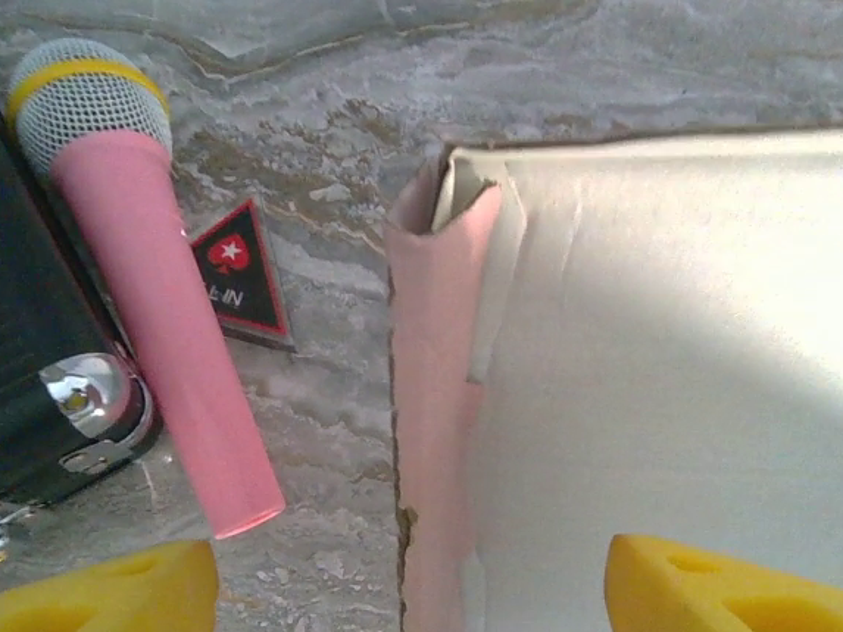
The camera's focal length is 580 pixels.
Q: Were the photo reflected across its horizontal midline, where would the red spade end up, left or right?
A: left
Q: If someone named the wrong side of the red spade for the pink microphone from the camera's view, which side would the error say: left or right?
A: right
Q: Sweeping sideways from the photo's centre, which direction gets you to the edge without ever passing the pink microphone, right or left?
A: right
